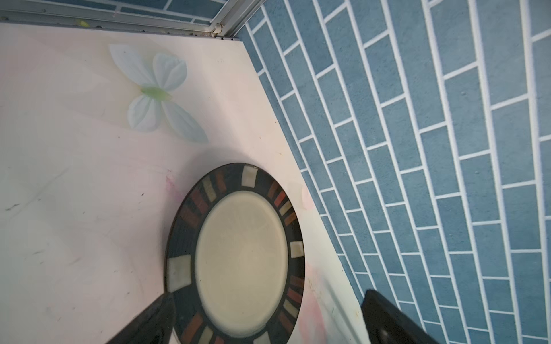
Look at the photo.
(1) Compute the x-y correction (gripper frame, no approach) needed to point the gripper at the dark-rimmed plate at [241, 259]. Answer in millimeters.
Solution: left 31, then down 93
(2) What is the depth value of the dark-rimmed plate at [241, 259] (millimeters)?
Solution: 239
